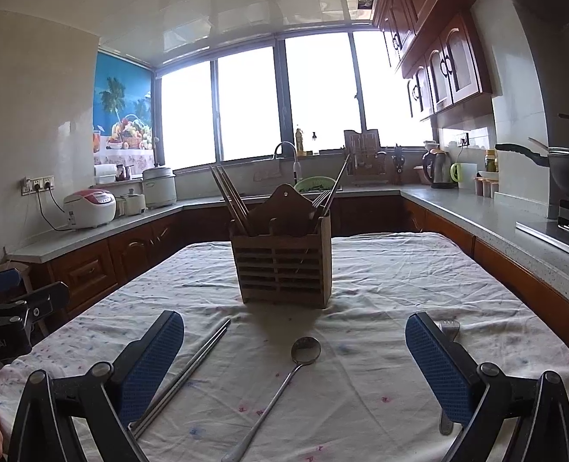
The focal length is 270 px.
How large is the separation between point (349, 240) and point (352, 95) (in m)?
1.852

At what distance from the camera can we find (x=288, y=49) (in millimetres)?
2070

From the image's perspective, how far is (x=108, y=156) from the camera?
5.861ft

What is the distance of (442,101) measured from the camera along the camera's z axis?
45.71 inches

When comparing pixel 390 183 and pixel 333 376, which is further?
pixel 390 183

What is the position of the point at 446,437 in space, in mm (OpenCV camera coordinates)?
(130, 167, 136)

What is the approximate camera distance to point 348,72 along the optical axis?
202.1 cm

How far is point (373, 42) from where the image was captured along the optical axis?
6.197 ft

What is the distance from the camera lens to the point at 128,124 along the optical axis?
78.90 inches

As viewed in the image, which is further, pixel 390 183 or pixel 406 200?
pixel 390 183

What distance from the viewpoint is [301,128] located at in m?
2.210

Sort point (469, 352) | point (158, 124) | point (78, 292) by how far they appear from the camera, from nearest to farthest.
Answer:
point (469, 352)
point (78, 292)
point (158, 124)

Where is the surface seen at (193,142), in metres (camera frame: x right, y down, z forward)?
(-0.898, -0.874, 2.438)

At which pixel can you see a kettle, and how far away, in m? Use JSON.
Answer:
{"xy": [438, 170], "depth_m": 1.416}

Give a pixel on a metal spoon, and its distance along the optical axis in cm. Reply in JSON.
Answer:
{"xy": [277, 392], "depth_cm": 23.0}

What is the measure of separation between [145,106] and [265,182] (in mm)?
1519

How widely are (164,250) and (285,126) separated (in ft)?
4.770

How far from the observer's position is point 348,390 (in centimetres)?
22.2

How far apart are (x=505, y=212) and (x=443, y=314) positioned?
62.3cm
